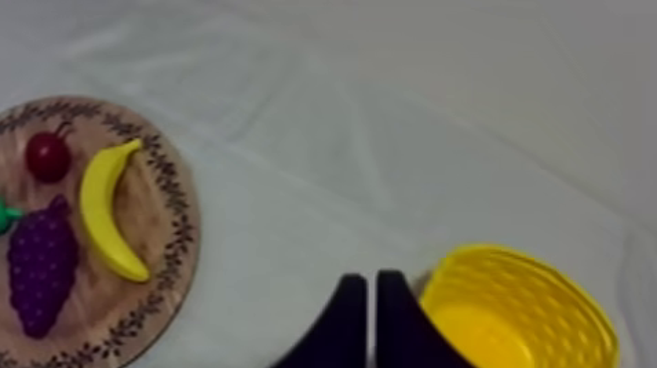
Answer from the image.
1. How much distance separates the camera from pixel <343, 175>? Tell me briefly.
54.4 centimeters or so.
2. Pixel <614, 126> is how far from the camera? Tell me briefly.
Roughly 52.2 centimeters from the viewpoint.
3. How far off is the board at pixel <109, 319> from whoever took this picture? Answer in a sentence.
The camera is 42.7 centimeters from the board at pixel <109, 319>.
